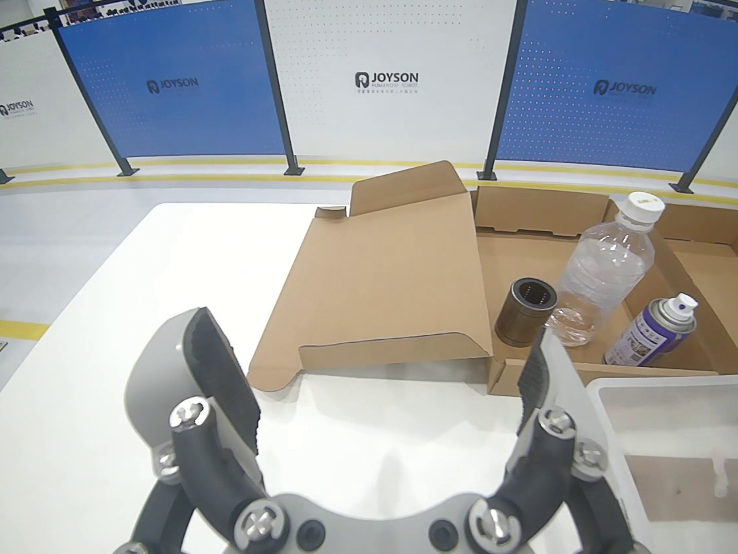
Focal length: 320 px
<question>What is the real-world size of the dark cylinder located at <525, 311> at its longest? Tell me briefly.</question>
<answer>Roughly 84 millimeters.</answer>
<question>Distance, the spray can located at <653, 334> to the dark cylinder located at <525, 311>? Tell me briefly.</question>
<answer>Somewhere around 118 millimeters.</answer>
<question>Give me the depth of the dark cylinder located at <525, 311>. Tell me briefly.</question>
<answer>Looks like 335 millimeters.</answer>
